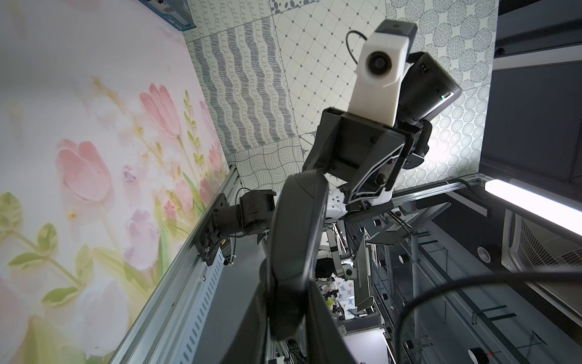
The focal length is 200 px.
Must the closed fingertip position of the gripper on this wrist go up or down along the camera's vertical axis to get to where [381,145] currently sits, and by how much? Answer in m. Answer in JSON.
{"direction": "up", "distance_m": 0.079}

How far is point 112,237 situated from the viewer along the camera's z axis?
0.241 metres

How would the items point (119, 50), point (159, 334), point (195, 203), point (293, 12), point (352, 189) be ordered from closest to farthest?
point (352, 189)
point (159, 334)
point (119, 50)
point (195, 203)
point (293, 12)

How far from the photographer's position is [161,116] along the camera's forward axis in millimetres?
393

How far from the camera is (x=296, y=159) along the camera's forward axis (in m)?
0.795

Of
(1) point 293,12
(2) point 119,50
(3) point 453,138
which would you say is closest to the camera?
(2) point 119,50

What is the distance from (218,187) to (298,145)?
336 millimetres

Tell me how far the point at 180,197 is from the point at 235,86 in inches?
17.60

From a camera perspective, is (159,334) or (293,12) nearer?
(159,334)

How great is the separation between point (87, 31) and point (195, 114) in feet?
0.915

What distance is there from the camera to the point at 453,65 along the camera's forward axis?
68.7 centimetres

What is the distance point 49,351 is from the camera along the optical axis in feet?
0.546

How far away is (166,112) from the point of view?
413 mm

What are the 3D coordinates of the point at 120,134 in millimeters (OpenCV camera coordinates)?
(-234, -56, 287)

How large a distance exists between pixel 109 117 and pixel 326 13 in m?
0.645

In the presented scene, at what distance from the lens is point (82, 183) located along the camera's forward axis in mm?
221

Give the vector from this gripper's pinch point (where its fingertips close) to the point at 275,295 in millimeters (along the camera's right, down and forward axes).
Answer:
(-5, -7, -16)

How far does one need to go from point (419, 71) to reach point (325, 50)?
51.1cm

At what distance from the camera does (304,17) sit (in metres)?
0.634

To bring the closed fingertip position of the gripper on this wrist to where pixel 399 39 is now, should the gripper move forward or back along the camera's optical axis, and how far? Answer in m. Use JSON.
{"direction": "forward", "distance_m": 0.068}

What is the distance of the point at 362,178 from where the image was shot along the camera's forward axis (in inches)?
6.79

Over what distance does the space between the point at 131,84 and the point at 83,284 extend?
277 mm

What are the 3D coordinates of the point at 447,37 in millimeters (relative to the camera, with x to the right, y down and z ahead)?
(518, -424, 658)

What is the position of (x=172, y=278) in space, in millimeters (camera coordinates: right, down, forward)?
(-182, 150, 324)

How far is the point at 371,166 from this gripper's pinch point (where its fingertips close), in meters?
0.126

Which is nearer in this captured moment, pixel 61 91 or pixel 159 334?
pixel 61 91

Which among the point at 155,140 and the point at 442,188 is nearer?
the point at 155,140
